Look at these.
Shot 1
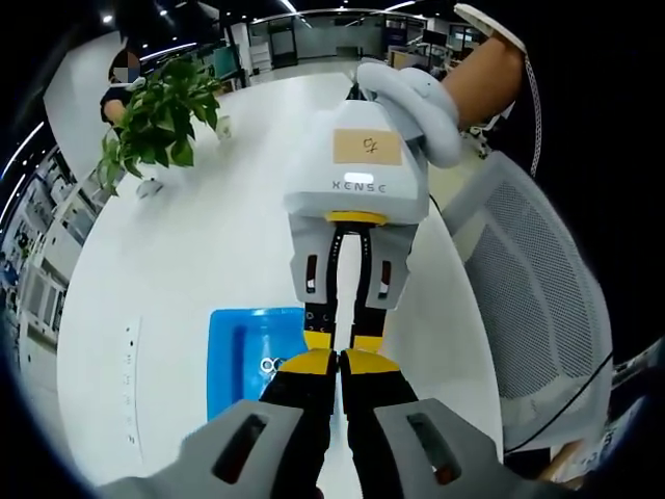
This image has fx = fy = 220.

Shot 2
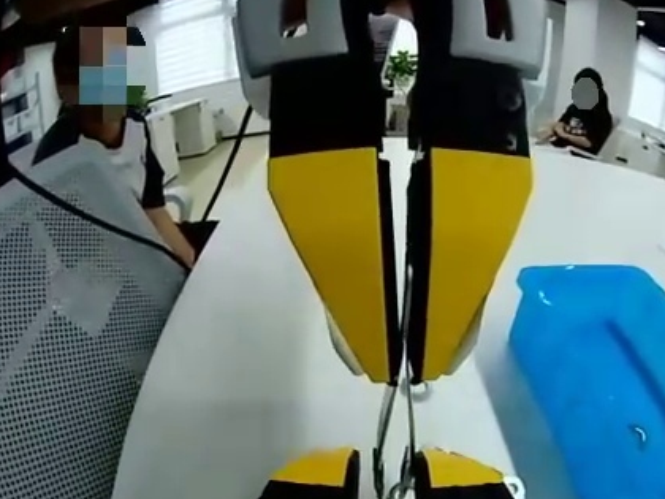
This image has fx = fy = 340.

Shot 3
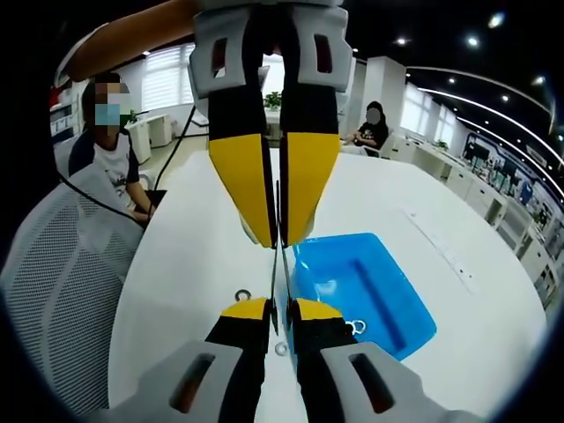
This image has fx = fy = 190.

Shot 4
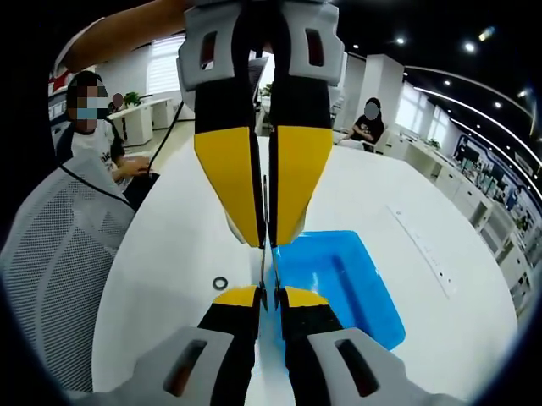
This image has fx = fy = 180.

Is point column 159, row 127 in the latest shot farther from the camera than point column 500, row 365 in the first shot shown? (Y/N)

Y.

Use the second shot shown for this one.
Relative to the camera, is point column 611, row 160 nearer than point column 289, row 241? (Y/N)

N.

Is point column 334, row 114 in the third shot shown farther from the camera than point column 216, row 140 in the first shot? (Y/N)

N.

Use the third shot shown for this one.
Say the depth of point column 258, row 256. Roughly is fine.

~260 mm.

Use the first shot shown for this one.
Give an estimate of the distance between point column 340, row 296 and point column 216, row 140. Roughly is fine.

~705 mm.

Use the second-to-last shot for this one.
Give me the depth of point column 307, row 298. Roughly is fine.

~184 mm.

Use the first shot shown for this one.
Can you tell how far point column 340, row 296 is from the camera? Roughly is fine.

~292 mm.

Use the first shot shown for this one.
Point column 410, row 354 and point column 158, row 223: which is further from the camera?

Point column 158, row 223.

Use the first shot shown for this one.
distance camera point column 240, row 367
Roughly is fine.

~236 mm.

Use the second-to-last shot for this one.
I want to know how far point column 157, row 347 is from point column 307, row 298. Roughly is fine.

~177 mm.

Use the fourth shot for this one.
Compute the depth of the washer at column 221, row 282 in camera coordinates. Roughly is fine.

~204 mm.

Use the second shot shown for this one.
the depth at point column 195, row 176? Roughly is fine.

~3253 mm.

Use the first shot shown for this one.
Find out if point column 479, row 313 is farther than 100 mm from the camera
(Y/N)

Y.

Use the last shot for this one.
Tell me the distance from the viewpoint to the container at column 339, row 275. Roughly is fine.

~230 mm.

